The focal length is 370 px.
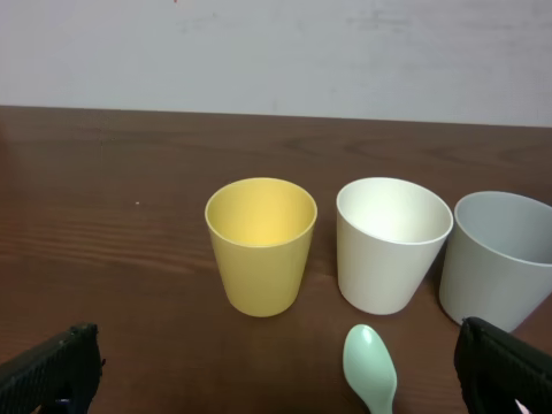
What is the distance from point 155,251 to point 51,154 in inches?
10.30

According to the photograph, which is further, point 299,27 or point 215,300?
point 299,27

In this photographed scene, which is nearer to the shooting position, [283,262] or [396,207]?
[283,262]

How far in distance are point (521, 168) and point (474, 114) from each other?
0.13 m

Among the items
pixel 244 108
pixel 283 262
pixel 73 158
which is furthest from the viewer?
pixel 244 108

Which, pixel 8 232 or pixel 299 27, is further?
pixel 299 27

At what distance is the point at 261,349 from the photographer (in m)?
0.26

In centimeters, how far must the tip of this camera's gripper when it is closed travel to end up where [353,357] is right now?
17.2

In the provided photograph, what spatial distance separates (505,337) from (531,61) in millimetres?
573

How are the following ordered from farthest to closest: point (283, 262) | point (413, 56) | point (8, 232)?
point (413, 56) > point (8, 232) > point (283, 262)

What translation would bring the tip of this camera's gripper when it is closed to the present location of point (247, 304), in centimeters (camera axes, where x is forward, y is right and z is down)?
(17.7, -1.8, 3.7)

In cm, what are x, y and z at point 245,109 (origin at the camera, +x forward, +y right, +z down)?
(58.7, -4.8, -15.3)

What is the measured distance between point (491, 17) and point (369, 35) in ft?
0.51

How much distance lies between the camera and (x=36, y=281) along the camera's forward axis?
307 millimetres

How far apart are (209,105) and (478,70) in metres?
0.40

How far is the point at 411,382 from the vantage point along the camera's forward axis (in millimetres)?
242

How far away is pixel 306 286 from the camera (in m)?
0.31

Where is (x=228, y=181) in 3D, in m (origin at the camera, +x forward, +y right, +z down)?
(0.437, -0.056, -0.030)

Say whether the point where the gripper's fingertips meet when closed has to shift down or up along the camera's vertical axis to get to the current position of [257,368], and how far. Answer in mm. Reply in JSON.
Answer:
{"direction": "down", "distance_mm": 74}

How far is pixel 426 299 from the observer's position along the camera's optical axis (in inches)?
11.68

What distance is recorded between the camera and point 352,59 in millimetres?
528

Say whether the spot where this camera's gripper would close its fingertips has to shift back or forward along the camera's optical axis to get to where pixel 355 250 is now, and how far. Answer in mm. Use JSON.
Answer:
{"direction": "forward", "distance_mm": 152}

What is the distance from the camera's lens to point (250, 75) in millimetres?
554

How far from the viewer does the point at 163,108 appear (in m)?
0.60

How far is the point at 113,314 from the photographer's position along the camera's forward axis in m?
0.28

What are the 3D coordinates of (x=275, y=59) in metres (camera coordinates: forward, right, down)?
(0.537, -0.001, -0.213)

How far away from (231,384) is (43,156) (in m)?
0.41
